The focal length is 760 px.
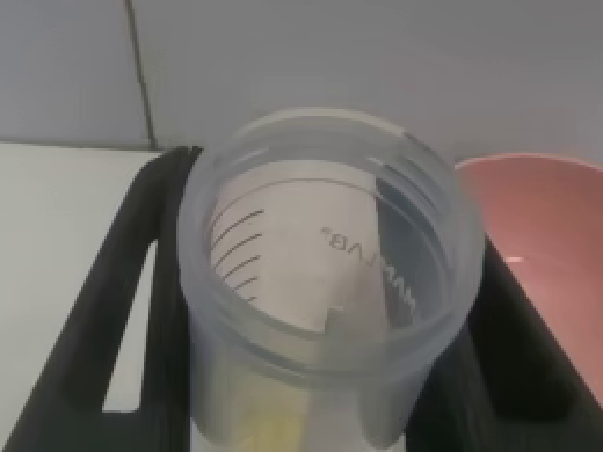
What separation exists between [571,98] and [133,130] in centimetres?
25.9

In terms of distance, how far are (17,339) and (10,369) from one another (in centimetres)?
1.8

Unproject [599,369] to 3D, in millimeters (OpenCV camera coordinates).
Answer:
(138, 67, 368)

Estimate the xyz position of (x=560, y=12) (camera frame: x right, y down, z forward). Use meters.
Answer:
(0.129, -0.108, 0.391)

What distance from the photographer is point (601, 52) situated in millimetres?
407

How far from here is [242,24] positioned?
0.408 meters

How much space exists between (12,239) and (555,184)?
11.84 inches

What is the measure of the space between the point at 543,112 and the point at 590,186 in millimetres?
75

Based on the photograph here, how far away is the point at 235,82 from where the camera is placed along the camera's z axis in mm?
437

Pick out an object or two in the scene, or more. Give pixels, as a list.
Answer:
- tube (330,288)

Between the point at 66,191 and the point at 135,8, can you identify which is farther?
the point at 66,191

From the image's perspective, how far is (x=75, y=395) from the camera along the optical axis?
77 mm

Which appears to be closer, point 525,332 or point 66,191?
point 525,332

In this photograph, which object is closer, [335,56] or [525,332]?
[525,332]

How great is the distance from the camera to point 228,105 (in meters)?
0.451

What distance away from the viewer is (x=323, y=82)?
43.3 centimetres

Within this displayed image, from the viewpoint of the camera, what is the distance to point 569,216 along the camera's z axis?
1.271 feet

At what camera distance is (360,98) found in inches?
17.31
